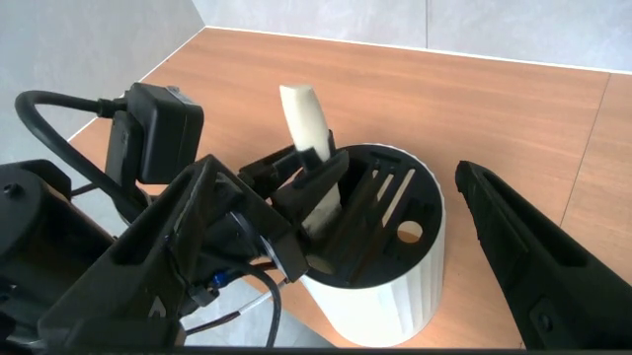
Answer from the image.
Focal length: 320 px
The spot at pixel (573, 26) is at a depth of 499 mm.
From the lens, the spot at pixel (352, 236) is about 283 mm away.
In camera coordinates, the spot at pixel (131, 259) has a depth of 86 mm.
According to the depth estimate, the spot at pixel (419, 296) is 303 mm from the camera.
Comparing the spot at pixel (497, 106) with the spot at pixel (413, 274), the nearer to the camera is the spot at pixel (413, 274).
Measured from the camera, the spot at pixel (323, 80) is 769 mm away.
